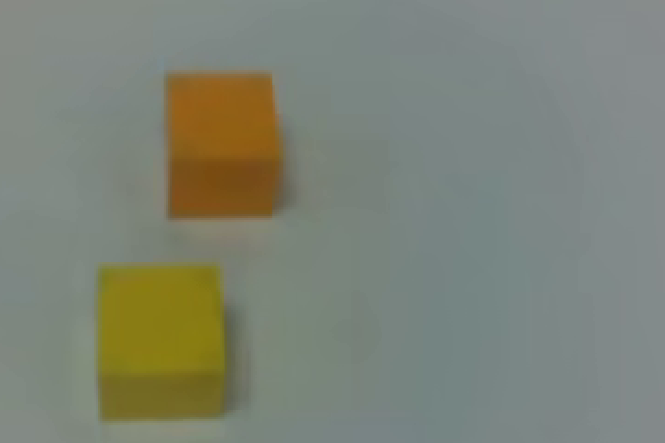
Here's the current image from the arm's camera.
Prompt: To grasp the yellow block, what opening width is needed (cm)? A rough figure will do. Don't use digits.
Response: Four centimetres.

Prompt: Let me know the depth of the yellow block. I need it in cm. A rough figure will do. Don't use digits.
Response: Thirty-six centimetres.

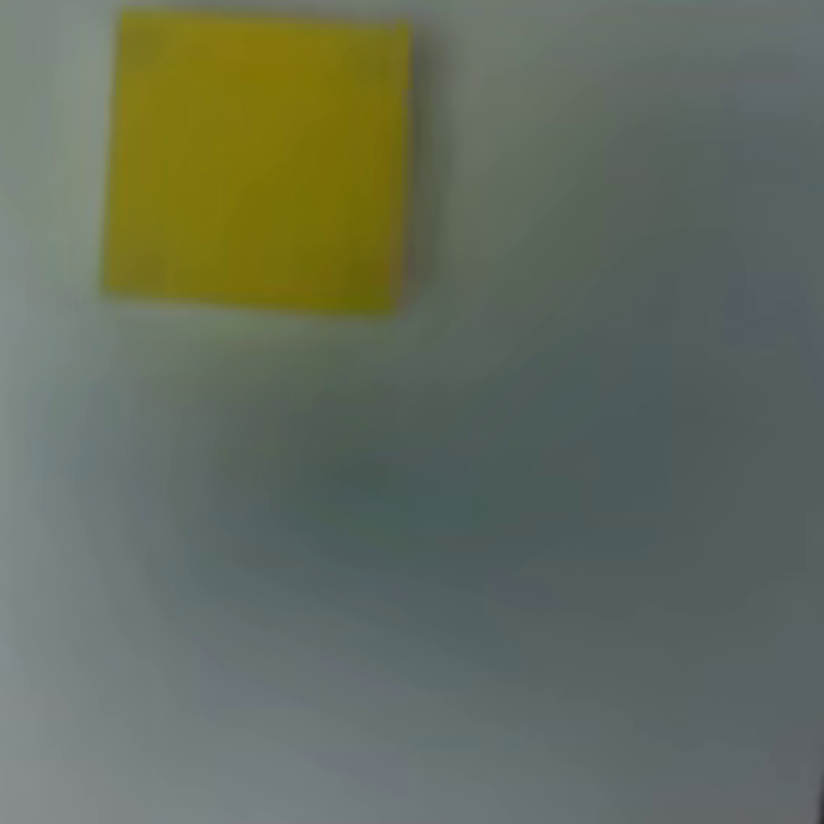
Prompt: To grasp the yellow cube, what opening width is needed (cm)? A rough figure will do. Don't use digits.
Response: Four centimetres.

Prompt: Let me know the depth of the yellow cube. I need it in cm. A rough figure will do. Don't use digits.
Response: Twenty-four centimetres.

